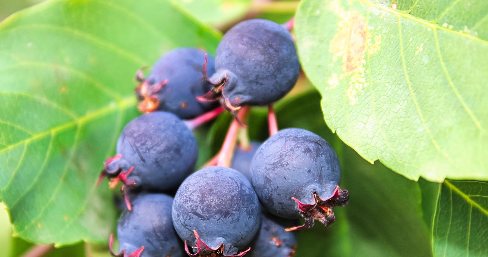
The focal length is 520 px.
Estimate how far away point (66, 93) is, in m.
0.077
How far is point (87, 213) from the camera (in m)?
0.075
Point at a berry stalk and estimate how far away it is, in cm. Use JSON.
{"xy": [231, 139], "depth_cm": 6.9}
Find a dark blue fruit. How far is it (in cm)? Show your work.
Location: (299, 177)
Edges: (267, 140), (334, 220)
Span in the image = sqrt((334 - 267)^2 + (220 - 140)^2) = 104 px
Real span: about 1.1 cm
Distance = focal length * real span / span in the image = 520 * 1.1 / 104 = 5.5 cm
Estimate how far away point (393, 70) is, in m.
0.058
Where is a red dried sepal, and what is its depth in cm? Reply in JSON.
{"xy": [321, 209], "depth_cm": 5.7}
